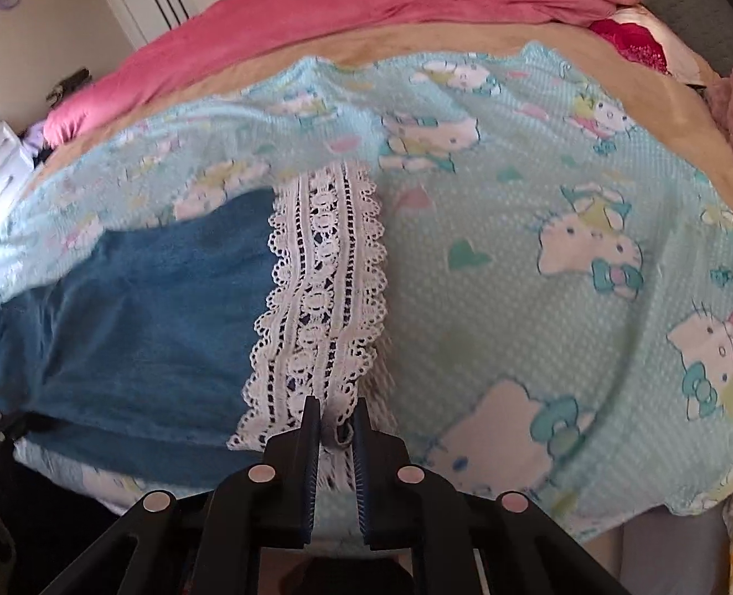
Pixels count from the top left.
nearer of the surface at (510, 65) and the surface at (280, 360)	The surface at (280, 360).
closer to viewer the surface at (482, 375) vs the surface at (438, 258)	The surface at (482, 375).
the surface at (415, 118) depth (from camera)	305 millimetres.
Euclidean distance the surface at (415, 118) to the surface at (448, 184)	114 millimetres.
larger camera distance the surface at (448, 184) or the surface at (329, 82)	The surface at (329, 82).
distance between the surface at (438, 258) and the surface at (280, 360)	108 millimetres.
